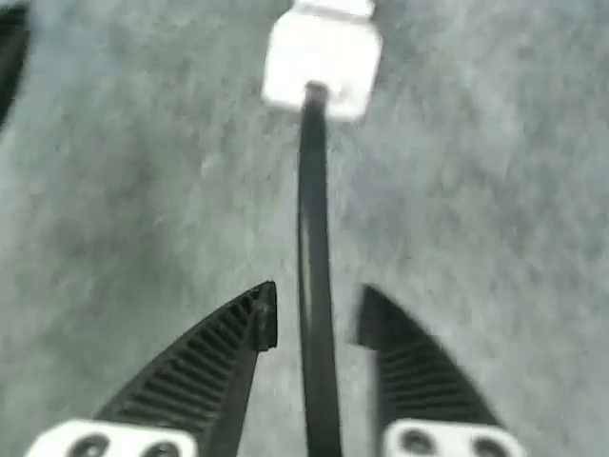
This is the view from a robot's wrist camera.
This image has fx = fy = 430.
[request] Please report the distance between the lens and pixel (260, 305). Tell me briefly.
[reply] From the viewpoint of this photo, pixel (260, 305) is 11.4 centimeters away.
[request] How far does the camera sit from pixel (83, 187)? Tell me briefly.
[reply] In this image, the depth of pixel (83, 187) is roughly 16.6 centimeters.
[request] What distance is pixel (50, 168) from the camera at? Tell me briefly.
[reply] Looking through the camera, pixel (50, 168) is about 16.4 centimeters away.
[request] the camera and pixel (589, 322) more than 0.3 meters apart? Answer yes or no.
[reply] no
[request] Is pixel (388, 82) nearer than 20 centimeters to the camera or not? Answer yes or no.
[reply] yes
